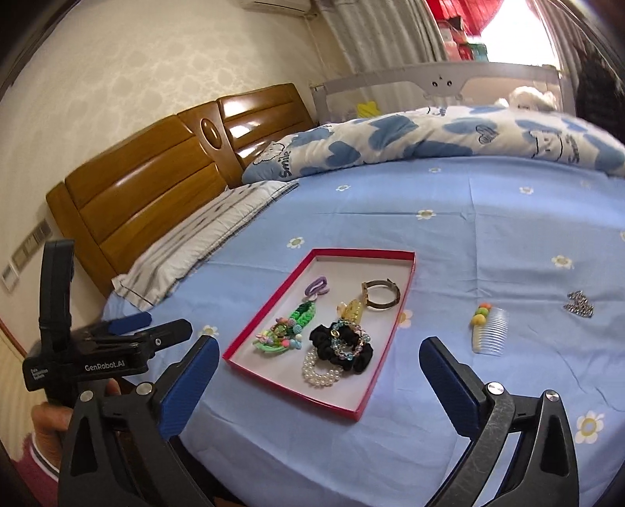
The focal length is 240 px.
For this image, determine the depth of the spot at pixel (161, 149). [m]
0.902 m

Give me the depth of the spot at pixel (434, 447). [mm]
154 mm

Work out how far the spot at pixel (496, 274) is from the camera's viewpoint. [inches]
12.1 in

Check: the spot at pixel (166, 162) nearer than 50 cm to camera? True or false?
False

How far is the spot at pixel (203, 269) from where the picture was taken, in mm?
650 mm

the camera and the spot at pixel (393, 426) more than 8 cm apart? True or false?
True

